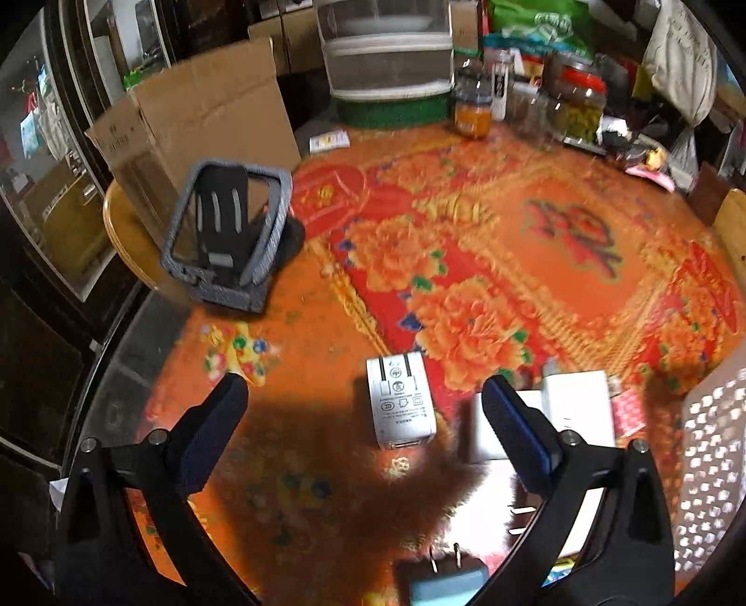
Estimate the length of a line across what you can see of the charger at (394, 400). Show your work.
Real size ≈ 3.2 cm
Endpoints: (370, 405), (431, 395)
Size in the image = √((431 − 370)² + (405 − 395)²) = 62 px
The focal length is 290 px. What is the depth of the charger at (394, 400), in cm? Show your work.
Distance from the camera = focal length × real size / size in the image = 290 × 3.2 / 62 = 15.0 cm
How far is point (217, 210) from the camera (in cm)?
22.8
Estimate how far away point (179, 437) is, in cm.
6.4
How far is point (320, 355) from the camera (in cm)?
22.1
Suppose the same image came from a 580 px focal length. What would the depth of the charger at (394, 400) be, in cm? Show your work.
Distance from the camera = focal length × real size / size in the image = 580 × 3.2 / 62 = 29.9 cm
